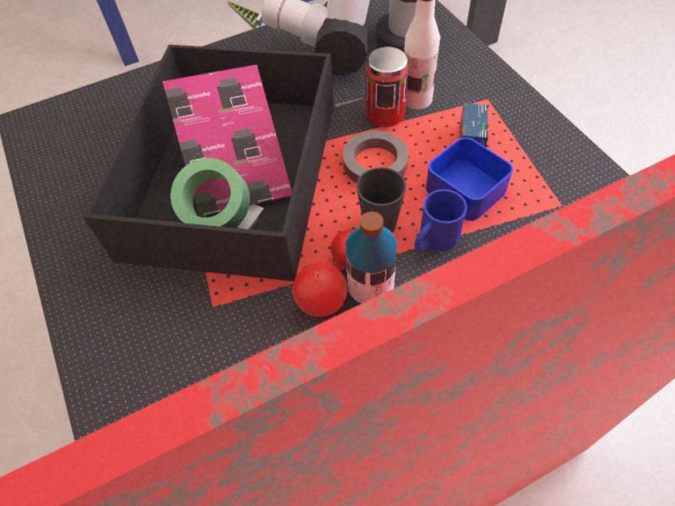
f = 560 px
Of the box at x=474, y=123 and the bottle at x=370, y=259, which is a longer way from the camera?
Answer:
Looks like the box.
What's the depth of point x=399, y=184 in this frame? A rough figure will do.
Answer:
Approximately 34 inches.
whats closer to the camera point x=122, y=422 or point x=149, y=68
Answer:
Going with point x=122, y=422.
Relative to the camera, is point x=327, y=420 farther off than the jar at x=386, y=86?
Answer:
no
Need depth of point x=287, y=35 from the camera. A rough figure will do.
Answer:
48 inches, roughly.
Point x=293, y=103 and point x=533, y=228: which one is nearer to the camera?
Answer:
Point x=533, y=228.
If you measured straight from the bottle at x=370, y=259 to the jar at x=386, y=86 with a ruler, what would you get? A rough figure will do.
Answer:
Just about 15 inches.
